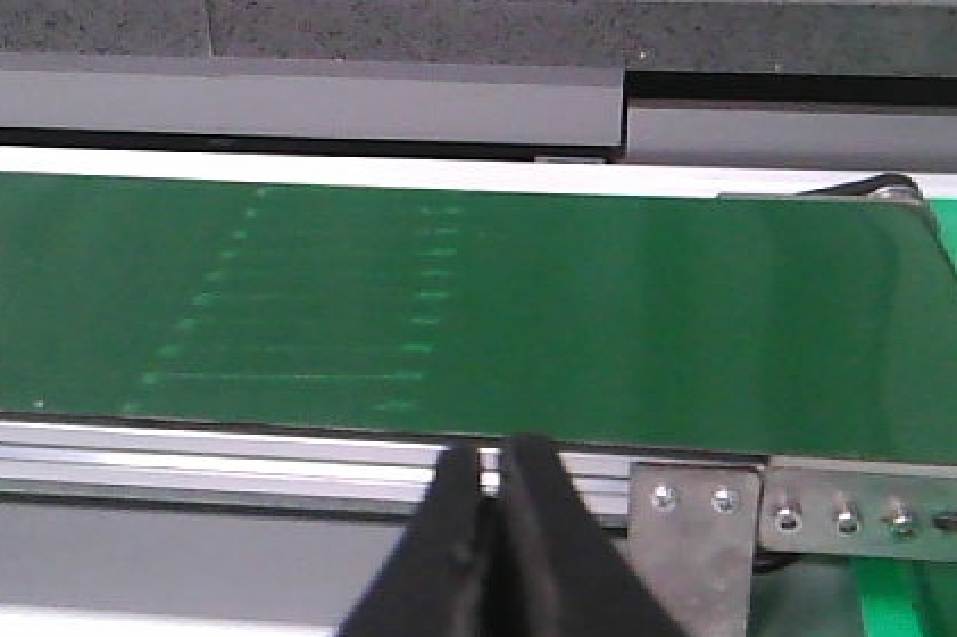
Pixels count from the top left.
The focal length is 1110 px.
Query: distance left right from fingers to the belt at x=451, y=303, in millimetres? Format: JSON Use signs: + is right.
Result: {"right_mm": -14}
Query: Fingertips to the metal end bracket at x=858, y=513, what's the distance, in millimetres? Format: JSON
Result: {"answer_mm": 192}
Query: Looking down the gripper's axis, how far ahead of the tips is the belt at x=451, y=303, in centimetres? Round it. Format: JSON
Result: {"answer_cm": 23}
